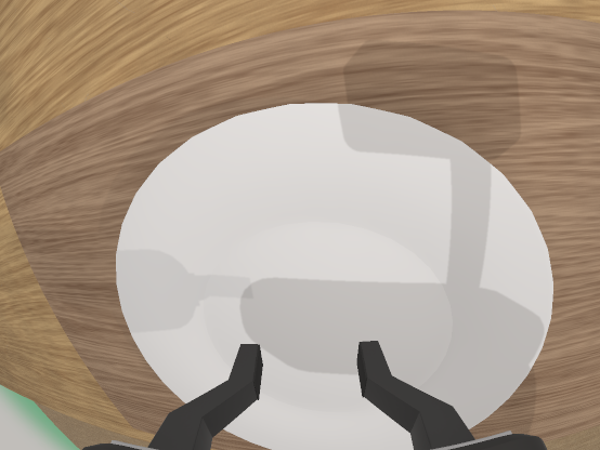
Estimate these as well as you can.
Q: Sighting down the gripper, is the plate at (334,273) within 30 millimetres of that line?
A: Yes.
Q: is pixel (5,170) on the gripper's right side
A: No.
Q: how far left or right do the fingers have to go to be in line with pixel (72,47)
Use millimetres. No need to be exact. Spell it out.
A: Left: one hundred forty-three millimetres.
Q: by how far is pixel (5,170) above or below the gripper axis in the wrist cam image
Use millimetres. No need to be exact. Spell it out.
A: Up: sixty-five millimetres.
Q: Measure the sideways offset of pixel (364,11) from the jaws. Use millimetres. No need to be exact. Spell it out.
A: Right: twenty-three millimetres.
